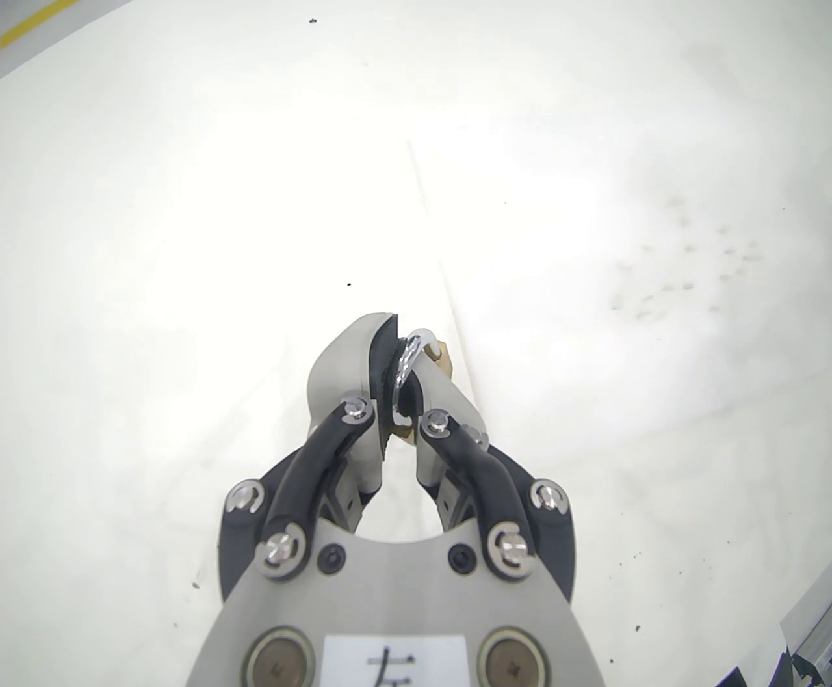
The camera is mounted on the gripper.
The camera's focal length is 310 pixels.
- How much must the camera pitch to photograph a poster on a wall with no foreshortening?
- about 83°
